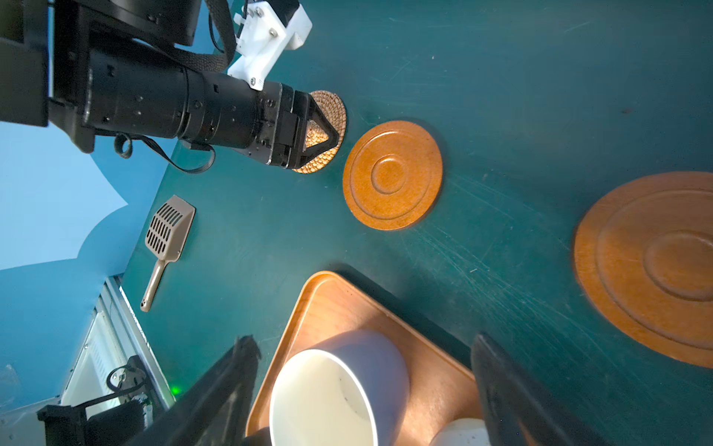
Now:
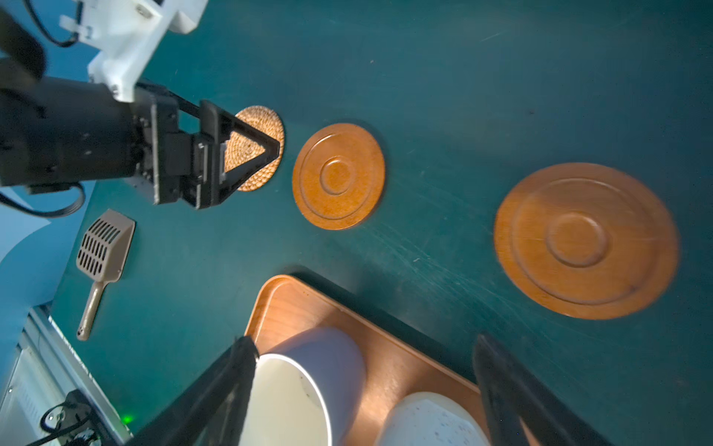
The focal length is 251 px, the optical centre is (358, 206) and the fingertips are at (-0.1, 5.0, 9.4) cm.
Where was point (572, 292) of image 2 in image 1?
[681, 330]
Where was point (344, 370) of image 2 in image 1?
[387, 379]
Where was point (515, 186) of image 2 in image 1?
[604, 196]
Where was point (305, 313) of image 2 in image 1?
[348, 313]
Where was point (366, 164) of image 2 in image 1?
[422, 163]
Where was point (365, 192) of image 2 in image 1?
[419, 193]
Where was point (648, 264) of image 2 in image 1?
out of view
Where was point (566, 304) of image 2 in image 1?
[672, 344]
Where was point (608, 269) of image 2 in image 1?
out of view
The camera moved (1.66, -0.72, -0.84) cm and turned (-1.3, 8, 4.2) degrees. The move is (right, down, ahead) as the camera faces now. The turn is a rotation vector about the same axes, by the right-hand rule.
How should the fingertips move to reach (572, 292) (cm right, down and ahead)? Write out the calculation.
Same point in image 1: (681, 330)
Lens distortion: small
Corrected for the turn = (681, 330) rotated by (1.3, -8, -4.2) degrees = (606, 287)
Shift in x = 606 − 572 = 34 px
Pixels from centre = 606 − 358 = 248 px
Depth = (focal length × move right − pixels from centre × move ahead) ÷ shift = (251 × 1.66 − 248 × (-0.84)) ÷ 34 = (416.66 − (-208.32)) ÷ 34 = 624.98 ÷ 34 = 18.4 cm
Right of the camera ≈ 15.8 cm
Down from the camera ≈ 6.0 cm
Offset = (right, down, depth) − fingertips = (15.8, 6.0, 18.4) − (-0.1, 5.0, 9.4) = (15.9, 1.0, 9.0) cm
Between the fingers? no
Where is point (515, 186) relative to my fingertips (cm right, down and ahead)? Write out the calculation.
Same point in image 1: (604, 196)
Lens distortion: small
Corrected for the turn = (604, 196) rotated by (1.3, -8, -4.2) degrees = (542, 177)
Shift in x = 542 − 515 = 27 px
Pixels from centre = 542 − 358 = 184 px
Depth = (focal length × move right − pixels from centre × move ahead) ÷ shift = (251 × 1.66 − 184 × (-0.84)) ÷ 27 = (416.66 − (-154.56)) ÷ 27 = 571.22 ÷ 27 = 21.2 cm
Right of the camera ≈ 13.3 cm
Down from the camera ≈ -1.5 cm
Offset = (right, down, depth) − fingertips = (13.3, -1.5, 21.2) − (-0.1, 5.0, 9.4) = (13.4, -6.5, 11.8) cm
Between the fingers? no
